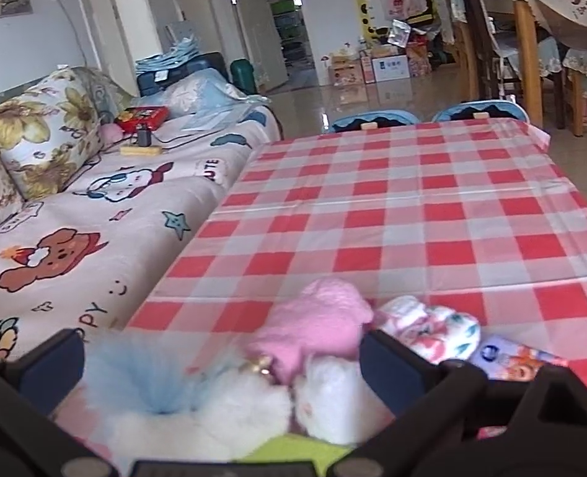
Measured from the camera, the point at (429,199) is 63.6 centimetres away.
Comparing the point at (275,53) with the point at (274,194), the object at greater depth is the point at (275,53).
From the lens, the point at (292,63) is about 508.7 centimetres away.
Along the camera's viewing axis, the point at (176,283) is 56.0 centimetres out.
